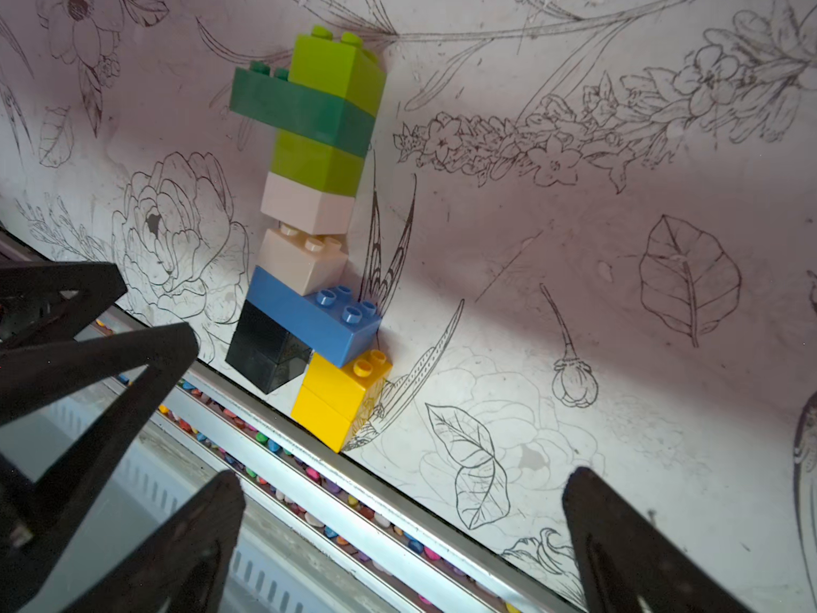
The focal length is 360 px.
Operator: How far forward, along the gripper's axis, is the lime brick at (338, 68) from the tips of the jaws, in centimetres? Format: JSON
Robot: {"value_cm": 11.5}
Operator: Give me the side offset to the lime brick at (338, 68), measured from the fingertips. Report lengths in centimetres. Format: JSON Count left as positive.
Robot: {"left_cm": 2.9}
